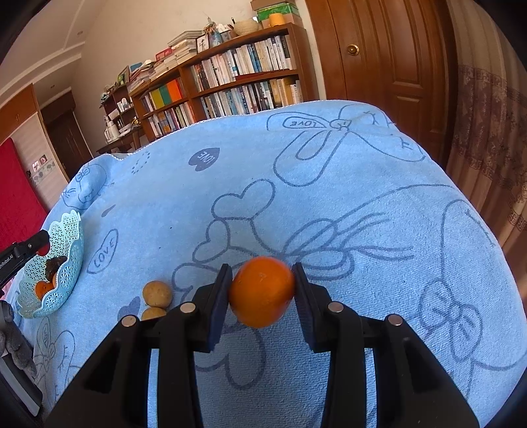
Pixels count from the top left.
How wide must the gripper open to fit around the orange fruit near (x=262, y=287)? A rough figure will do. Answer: Side to side, the width of the orange fruit near (x=262, y=287) is about 3 cm.
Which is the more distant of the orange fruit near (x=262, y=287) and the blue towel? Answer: Of the orange fruit near (x=262, y=287) and the blue towel, the more remote from the camera is the blue towel.
